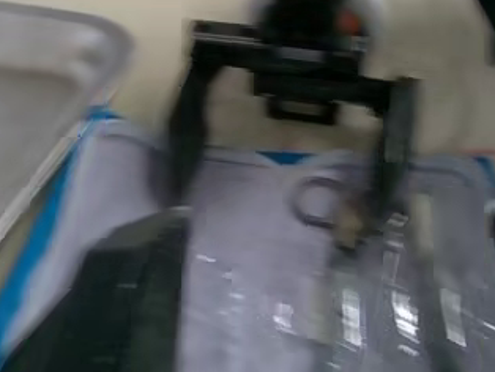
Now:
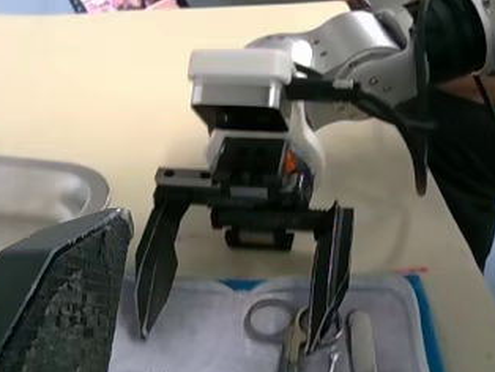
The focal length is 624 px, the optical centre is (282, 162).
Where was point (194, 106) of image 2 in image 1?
out of view
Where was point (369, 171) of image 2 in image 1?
[426, 39]
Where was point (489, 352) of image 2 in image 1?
out of view
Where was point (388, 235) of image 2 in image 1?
[449, 112]
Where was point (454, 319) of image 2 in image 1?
out of view
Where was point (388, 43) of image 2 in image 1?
out of view
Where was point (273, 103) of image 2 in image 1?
out of view
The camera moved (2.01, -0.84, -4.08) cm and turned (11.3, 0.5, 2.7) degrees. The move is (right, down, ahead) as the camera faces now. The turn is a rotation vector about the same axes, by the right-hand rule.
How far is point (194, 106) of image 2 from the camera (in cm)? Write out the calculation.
Same point in image 1: out of view, so can't triangulate
Depth by eye ≈ 27.9 cm
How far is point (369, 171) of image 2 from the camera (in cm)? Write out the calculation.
Same point in image 1: (426, 39)
Lens distortion: small
Corrected for the turn = (426, 39) rotated by (-11.3, -0.5, -2.7) degrees = (415, 157)
Disparity in x = 415 - 369 = 46 px
Pixels from centre = 415 - 282 = 133 px
Depth = (focal length · move right - pixels from centre · move ahead) / disparity = (624 · 2.01 - 133 · (-4.08)) / 46 = (1254.24 - (-542.64)) / 46 = 1796.88 / 46 = 39.1 cm
